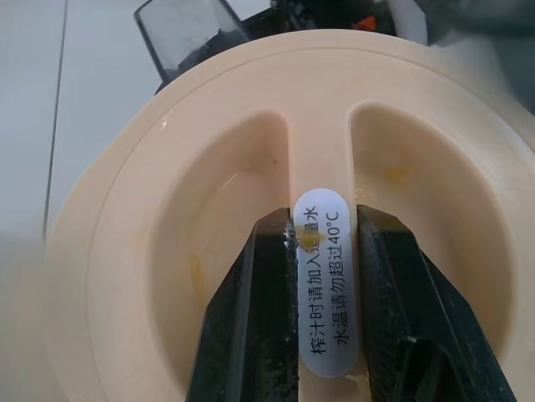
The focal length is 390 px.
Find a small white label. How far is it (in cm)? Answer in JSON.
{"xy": [329, 342], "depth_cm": 8.1}
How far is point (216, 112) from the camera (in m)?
0.108
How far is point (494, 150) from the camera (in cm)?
10.0
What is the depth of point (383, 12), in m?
0.147
